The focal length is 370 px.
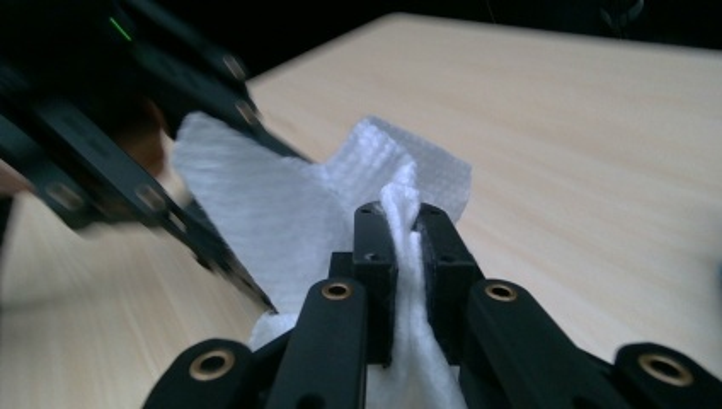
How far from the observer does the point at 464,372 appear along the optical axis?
72 mm

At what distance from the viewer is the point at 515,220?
0.24 meters

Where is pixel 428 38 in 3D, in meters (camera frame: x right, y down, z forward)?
(0.097, -0.236, 0.526)

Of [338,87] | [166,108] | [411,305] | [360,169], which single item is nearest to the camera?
[411,305]

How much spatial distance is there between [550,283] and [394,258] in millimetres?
166

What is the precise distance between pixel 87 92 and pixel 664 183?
1.050 ft

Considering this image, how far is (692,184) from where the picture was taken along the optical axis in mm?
237

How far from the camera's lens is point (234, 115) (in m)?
0.15

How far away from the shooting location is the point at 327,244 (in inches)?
4.27

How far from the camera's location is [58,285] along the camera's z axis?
0.29 m

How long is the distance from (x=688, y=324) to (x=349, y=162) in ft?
0.60

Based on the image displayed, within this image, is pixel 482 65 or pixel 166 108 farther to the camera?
pixel 482 65

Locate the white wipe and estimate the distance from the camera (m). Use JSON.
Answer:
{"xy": [281, 212], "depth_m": 0.109}

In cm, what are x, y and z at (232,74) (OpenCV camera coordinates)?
(-5.3, -5.4, 15.2)

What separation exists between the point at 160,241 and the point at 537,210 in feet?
0.95

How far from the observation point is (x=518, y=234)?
236 millimetres

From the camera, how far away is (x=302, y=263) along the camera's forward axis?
0.344 ft

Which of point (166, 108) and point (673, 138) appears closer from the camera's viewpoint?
point (166, 108)
